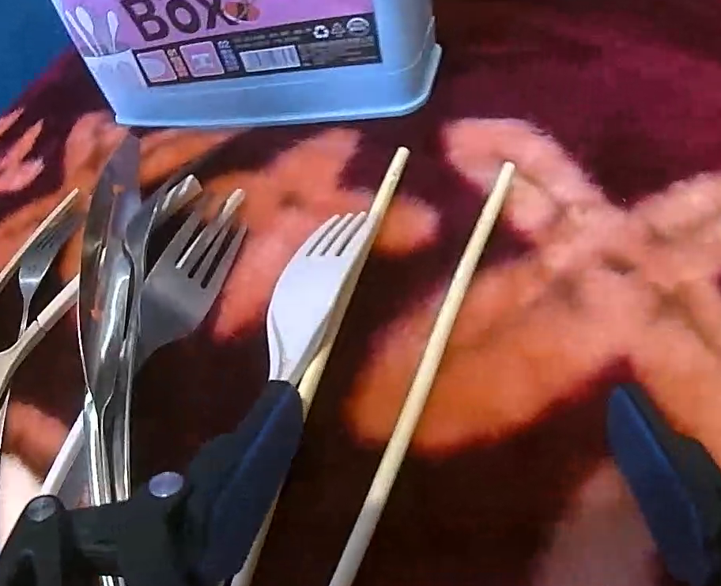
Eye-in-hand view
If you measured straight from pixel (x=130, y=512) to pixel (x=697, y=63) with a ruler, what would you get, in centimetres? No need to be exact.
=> I get 29 cm.
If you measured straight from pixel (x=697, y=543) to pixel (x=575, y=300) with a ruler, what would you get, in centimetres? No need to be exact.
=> I get 9 cm.
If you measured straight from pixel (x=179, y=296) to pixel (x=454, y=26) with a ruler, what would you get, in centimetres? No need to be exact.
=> I get 20 cm.
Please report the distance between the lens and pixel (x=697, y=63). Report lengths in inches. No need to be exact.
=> Its depth is about 7 in.
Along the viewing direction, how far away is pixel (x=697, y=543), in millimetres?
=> I'd say 57 mm.
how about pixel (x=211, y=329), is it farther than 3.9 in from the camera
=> yes
